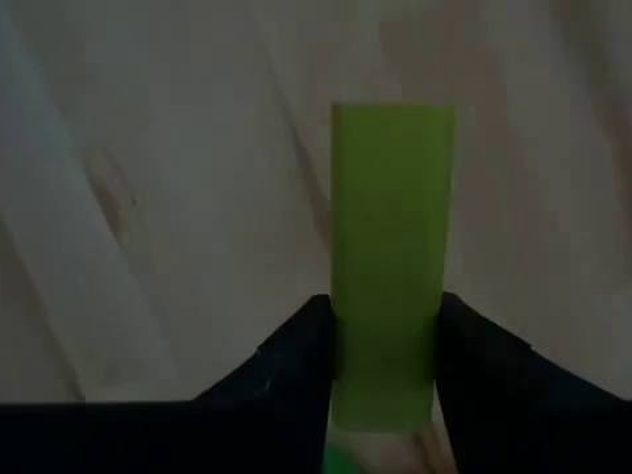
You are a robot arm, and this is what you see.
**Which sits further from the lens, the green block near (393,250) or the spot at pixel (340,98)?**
The spot at pixel (340,98).

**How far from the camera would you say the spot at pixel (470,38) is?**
Approx. 17.6cm.

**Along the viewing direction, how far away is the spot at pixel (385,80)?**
Approx. 17.9cm.

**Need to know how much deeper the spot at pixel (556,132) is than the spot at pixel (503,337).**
Approx. 10.1cm.

